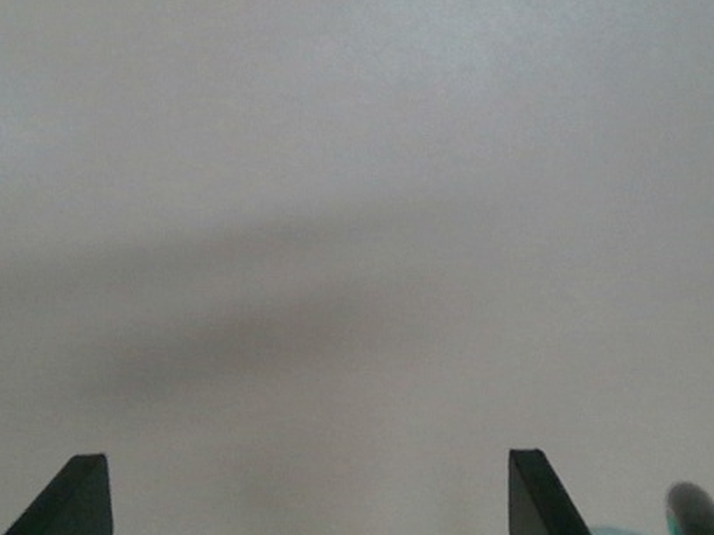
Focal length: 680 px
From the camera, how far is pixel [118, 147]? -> Around 61.4 centimetres.
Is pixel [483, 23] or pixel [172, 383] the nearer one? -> Pixel [483, 23] is closest.
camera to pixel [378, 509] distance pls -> 68.9 centimetres from the camera.
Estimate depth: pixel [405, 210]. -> It's 61.7 centimetres away.
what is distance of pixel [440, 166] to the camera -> 60.6 centimetres.
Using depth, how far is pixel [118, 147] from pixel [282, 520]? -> Best guess: 39.9 centimetres.
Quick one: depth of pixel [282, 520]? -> I'd estimate 69.7 centimetres.
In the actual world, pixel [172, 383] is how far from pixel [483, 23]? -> Around 44.5 centimetres.
